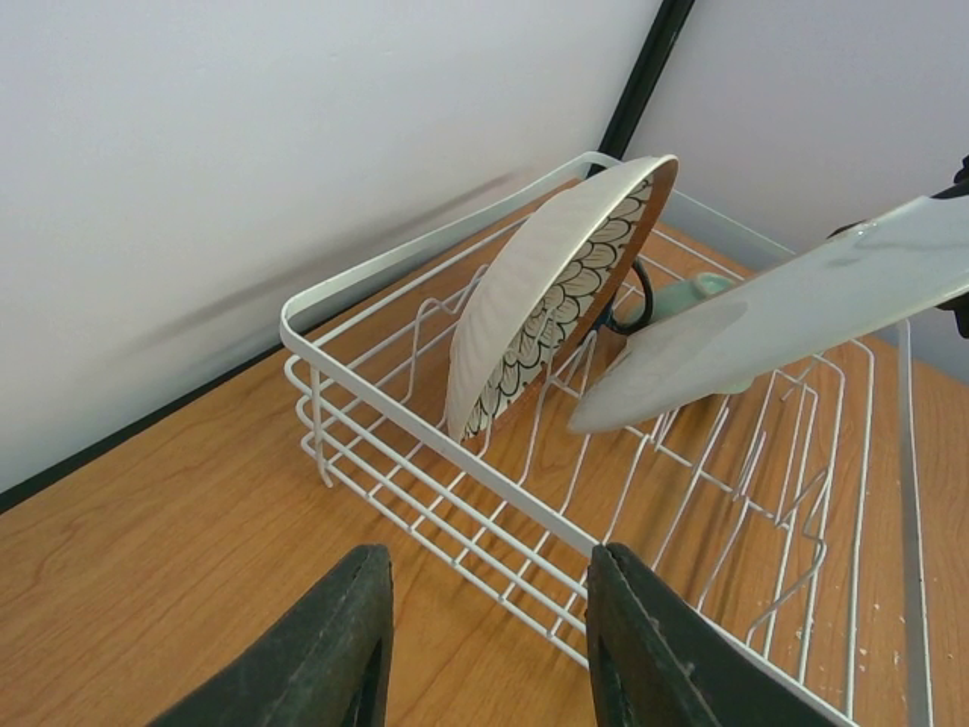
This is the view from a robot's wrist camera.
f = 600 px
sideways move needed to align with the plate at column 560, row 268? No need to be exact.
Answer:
3 cm right
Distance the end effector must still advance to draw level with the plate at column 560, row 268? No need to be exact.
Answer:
about 16 cm
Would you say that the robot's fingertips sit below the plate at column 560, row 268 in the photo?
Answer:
yes
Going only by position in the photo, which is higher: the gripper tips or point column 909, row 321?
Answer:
point column 909, row 321
